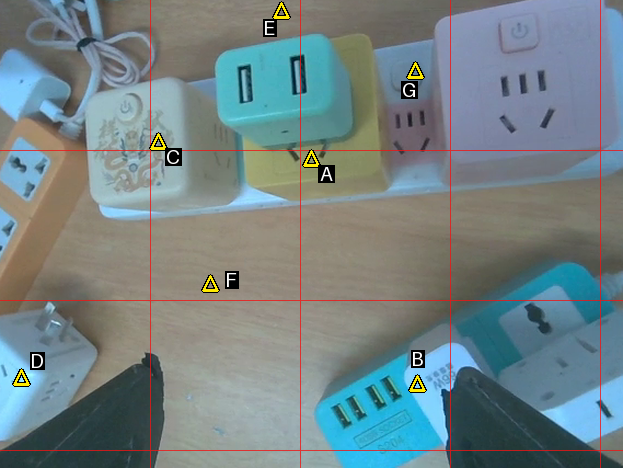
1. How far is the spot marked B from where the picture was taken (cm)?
about 17.5 centimeters
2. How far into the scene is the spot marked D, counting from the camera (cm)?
about 24.9 centimeters
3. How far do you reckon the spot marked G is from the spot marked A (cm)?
about 9.1 centimeters
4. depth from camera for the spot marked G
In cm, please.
about 22.7 centimeters
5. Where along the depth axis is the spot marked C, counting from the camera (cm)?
about 19.5 centimeters
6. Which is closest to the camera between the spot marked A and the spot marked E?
the spot marked A
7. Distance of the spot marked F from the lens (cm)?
about 28.4 centimeters
